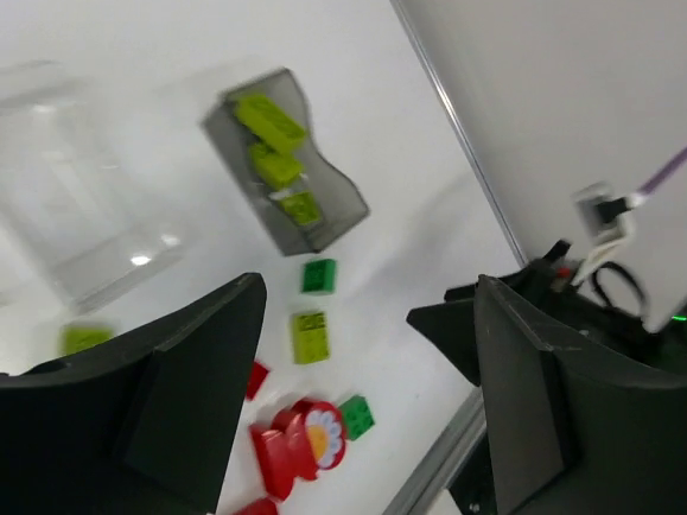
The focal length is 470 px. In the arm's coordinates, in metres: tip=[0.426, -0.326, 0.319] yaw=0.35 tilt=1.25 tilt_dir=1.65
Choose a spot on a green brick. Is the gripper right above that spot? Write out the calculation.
Green brick: at (357, 414)
Where the gripper would land: (140, 330)
Offset right in the image: about 0.209 m
Offset up in the image: about -0.073 m
Image right, in the arm's axes = (cos(yaw), sin(yaw)) = (cos(0.35), sin(0.35)) = (0.939, 0.343)
Image up, in the arm's axes = (-sin(yaw), cos(yaw)) = (-0.343, 0.939)
Move = offset right * image right + offset up * image up = 0.209 * (0.939, 0.343) + (-0.073) * (-0.343, 0.939) = (0.221, 0.003) m
Goal = tip + move = (0.426, -0.326) + (0.221, 0.003) = (0.647, -0.323) m
Distance to move = sqrt(0.221^2 + 0.003^2) = 0.221 m
Lined up (within 0.02 m)? 0.221 >= 0.02, so no
